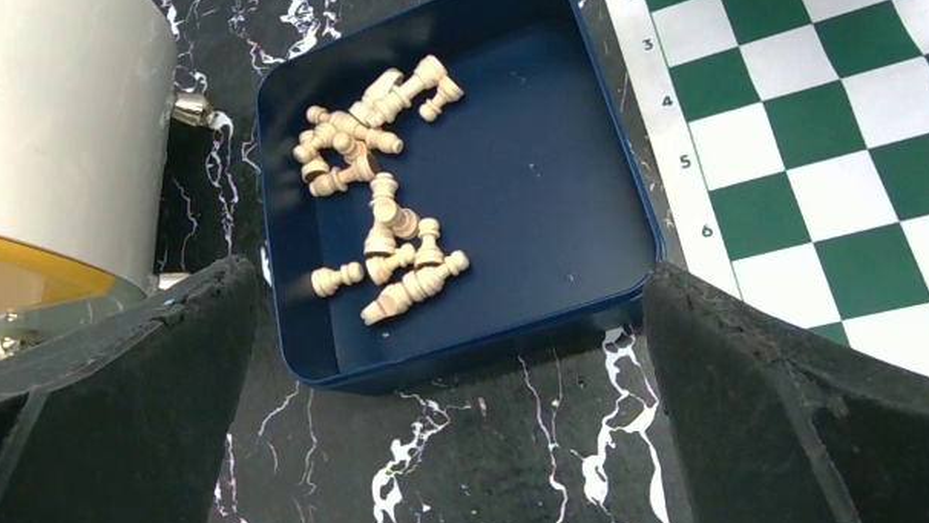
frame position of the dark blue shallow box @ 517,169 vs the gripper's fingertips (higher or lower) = Higher
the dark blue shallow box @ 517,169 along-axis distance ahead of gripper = 16.4cm
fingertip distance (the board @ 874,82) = 27.3cm
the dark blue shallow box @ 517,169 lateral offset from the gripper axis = Right: 3.5cm
